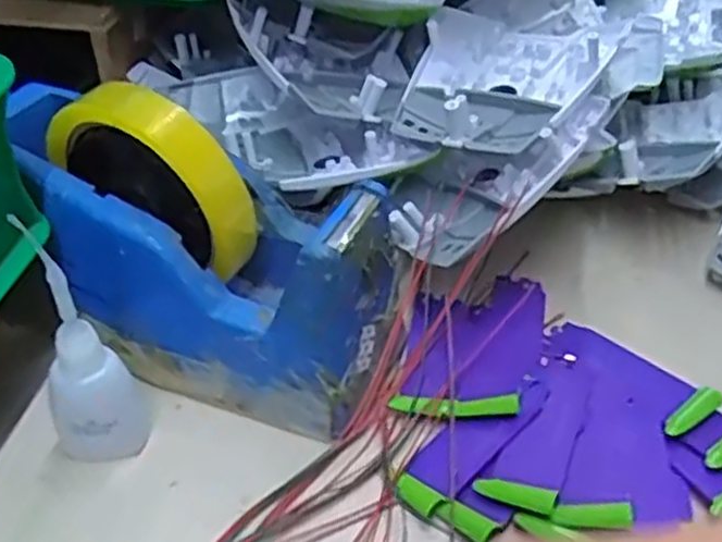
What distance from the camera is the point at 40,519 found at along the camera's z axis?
0.318 metres

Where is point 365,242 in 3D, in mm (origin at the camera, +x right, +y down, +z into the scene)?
(2, -11, 322)

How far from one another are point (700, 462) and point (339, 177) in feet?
0.655

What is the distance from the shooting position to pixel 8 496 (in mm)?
326

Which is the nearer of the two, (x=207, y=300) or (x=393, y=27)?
(x=207, y=300)

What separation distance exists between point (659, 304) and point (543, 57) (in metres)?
0.137

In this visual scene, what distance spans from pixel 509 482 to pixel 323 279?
4.23 inches

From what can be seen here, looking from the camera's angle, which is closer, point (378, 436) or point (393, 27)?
point (378, 436)

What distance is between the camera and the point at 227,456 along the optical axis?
1.122 feet

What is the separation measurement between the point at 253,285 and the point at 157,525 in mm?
122

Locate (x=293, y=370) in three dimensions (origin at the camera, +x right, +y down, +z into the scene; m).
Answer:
(-0.028, 0.040, 0.331)

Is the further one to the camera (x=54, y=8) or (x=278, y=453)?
(x=54, y=8)

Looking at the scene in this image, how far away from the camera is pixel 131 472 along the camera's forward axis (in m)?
0.335

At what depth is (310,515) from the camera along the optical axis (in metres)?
0.314

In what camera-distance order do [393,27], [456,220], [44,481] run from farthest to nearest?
[393,27] → [456,220] → [44,481]

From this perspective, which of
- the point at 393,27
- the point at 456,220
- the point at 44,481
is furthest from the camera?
the point at 393,27

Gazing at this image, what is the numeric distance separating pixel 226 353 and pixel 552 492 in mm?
141

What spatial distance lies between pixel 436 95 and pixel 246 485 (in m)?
0.208

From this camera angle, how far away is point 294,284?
1.003 ft

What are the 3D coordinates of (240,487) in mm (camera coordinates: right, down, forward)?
(-49, 88, 332)

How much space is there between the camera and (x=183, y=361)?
1.160 feet

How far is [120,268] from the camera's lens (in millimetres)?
339

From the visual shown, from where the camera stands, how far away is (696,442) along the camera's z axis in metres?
0.337
